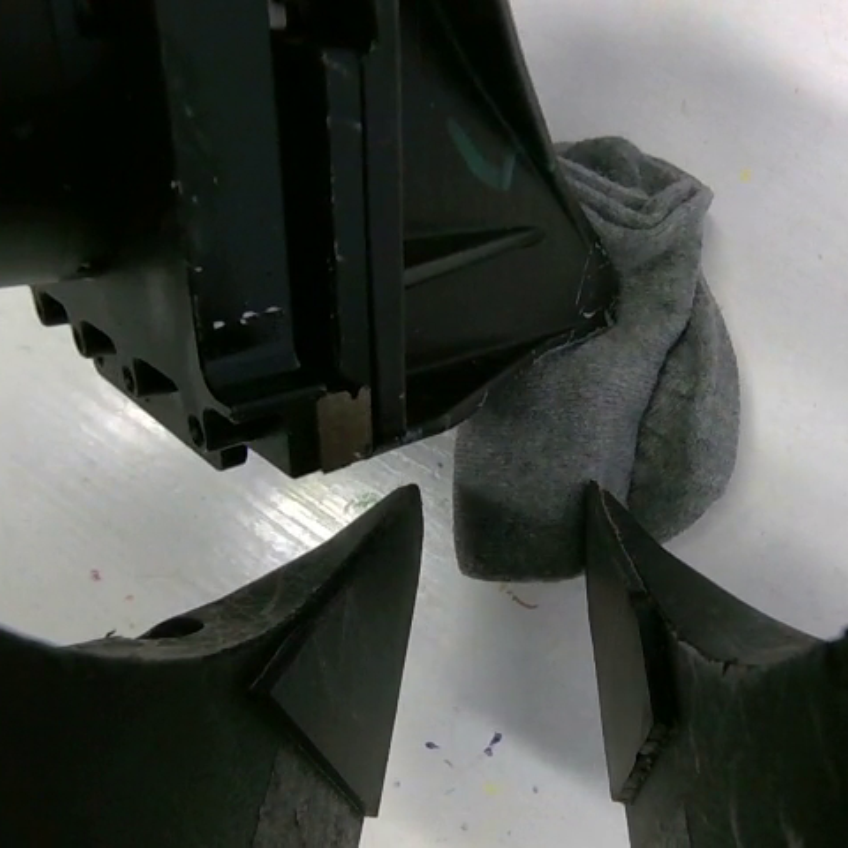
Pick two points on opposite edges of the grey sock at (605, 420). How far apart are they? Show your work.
Actual size ≈ 9.5 cm
Endpoints: (549, 577), (693, 179)
Size in the image = √((693 − 549)² + (577 − 179)²) = 423 px
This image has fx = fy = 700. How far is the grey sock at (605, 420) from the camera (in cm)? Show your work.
Distance from the camera = focal length × actual size ÷ size in the image = 700 × 9.5 ÷ 423 = 15.7 cm
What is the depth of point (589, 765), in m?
0.17
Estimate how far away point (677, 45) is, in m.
0.18
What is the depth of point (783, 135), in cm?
17.5
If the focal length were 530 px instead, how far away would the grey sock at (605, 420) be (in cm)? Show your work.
Distance from the camera = focal length × actual size ÷ size in the image = 530 × 9.5 ÷ 423 = 11.9 cm
